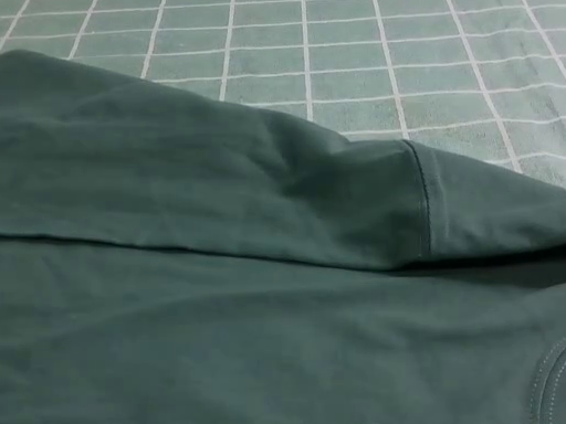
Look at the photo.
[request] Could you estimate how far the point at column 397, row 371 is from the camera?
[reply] 36.1 centimeters
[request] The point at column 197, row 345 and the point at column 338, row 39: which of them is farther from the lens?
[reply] The point at column 338, row 39
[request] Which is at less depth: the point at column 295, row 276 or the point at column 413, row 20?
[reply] The point at column 295, row 276
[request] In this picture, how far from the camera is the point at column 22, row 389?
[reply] 36.7 centimeters
